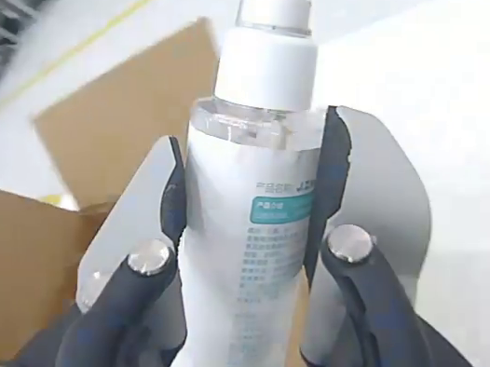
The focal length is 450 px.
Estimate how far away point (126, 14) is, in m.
3.174
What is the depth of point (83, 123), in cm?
46.3
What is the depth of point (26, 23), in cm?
537.9
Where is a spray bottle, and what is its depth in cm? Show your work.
Position in the image: (252, 156)
Edges: (187, 160), (315, 178)
Apparent span = √((315 - 187)² + (178 - 160)²) = 129 px
Real span ≈ 3.3 cm
Depth = focal length × real span / apparent span = 450 × 3.3 / 129 = 11.5 cm
